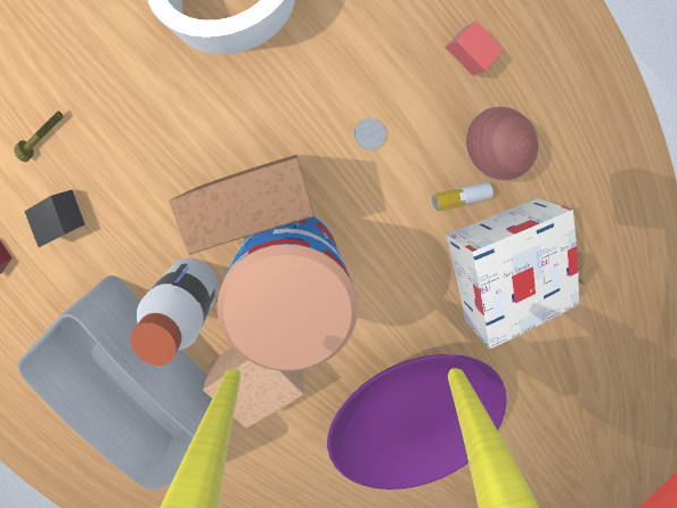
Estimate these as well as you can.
(1) Am I to the right of the bottle, meaning I should slide left? Return JSON.
Solution: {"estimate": true}
(2) Am I to the right of the box at (243, 204), meaning I should slide left? Return JSON.
Solution: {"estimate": true}
(3) Am I to the right of the box at (516, 269), meaning I should slide left? Return JSON.
Solution: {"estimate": false}
(4) Am I to the right of the battery, meaning I should slide left? Return JSON.
Solution: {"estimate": false}
(5) Am I to the right of the box at (255, 386), meaning I should slide left? Return JSON.
Solution: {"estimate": true}
(6) Am I to the right of the can, meaning I should slide left? Return JSON.
Solution: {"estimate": true}
(7) what is distance of the battery to the camera
Measure in inches. Return JSON.
Solution: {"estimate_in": 10.4}
